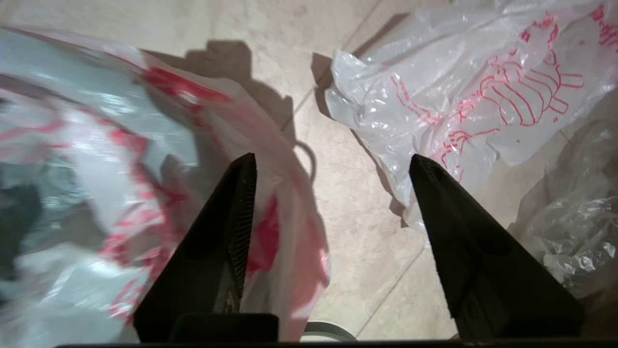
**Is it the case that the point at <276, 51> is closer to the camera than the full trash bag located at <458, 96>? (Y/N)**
N

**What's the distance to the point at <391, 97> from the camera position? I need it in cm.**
About 34.4 cm.

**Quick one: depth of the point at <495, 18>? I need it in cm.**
It's about 35.8 cm away.

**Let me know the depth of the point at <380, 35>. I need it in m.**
It's about 0.444 m away.

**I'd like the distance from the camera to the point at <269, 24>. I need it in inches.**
Depth: 16.0 in.

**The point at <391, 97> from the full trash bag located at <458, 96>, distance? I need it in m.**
Somewhere around 0.082 m.

